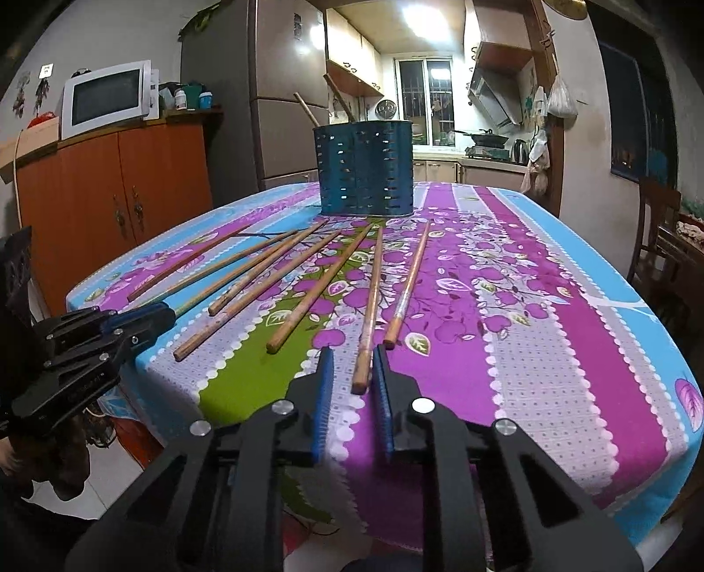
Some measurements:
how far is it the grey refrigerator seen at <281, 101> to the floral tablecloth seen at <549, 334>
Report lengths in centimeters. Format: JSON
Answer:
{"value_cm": 123.0}
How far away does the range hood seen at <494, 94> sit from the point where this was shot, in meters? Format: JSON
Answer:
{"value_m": 1.555}
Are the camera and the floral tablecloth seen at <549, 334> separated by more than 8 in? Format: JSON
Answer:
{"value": false}
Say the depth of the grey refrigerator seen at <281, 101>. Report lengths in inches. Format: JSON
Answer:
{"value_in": 36.3}
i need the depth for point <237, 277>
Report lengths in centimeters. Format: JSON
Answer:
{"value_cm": 23.6}
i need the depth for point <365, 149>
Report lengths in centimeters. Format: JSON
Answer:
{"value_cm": 33.3}
